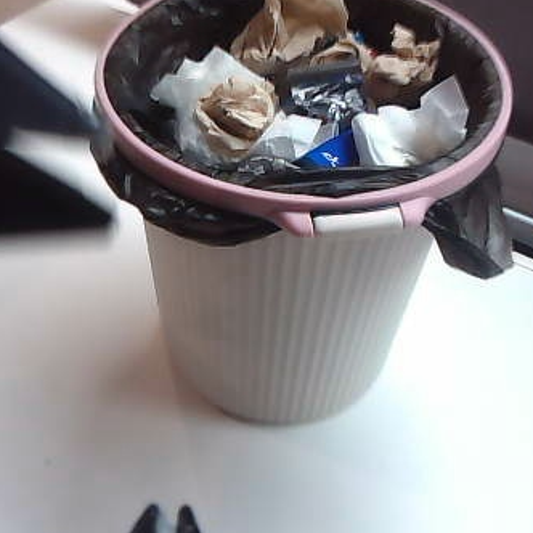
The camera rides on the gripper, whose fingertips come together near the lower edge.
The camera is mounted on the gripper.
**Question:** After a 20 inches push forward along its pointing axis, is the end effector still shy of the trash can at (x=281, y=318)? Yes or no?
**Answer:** No.

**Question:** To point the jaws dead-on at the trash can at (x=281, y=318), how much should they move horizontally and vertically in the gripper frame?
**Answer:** Right by 3.3 centimetres, down by 19.6 centimetres.

